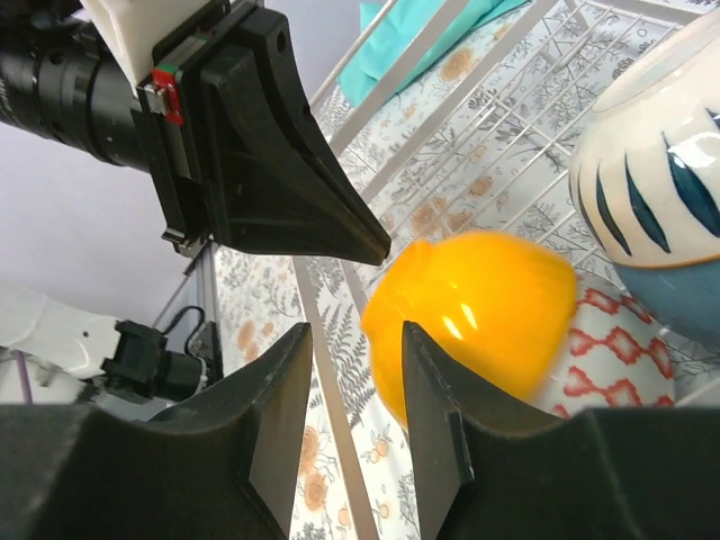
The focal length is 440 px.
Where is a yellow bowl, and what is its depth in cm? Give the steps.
Position in the image: (491, 295)
Edges: (370, 342), (574, 298)
Size in the image = √((574 - 370)² + (342 - 298)²) = 209 px
Real size ≈ 8.9 cm
Depth = focal length · real size / size in the image = 440 · 8.9 / 209 = 18.7 cm
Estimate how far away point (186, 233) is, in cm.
20.4
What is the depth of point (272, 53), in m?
0.17
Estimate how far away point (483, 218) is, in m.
0.35
